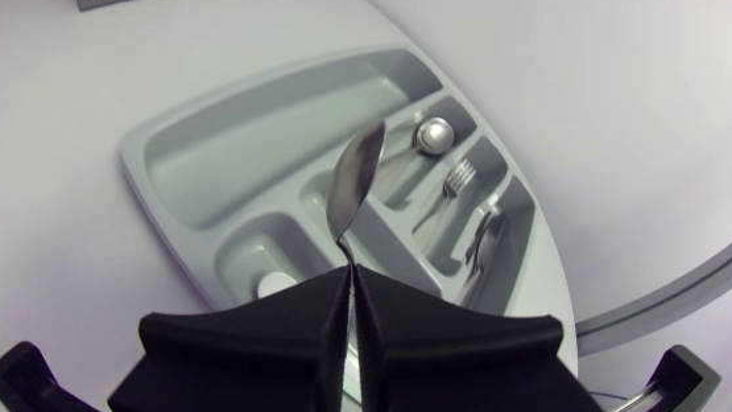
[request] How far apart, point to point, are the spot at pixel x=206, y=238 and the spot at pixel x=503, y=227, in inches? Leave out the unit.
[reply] 13.9
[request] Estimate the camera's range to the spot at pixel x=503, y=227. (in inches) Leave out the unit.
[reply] 14.6
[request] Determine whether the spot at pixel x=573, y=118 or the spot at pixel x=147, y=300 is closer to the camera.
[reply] spot at pixel x=147, y=300
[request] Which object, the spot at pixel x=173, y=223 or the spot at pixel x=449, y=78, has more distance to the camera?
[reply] spot at pixel x=449, y=78
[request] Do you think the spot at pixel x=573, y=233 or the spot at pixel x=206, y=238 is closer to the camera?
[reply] spot at pixel x=206, y=238
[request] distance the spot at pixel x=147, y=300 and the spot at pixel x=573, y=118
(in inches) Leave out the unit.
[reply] 26.2
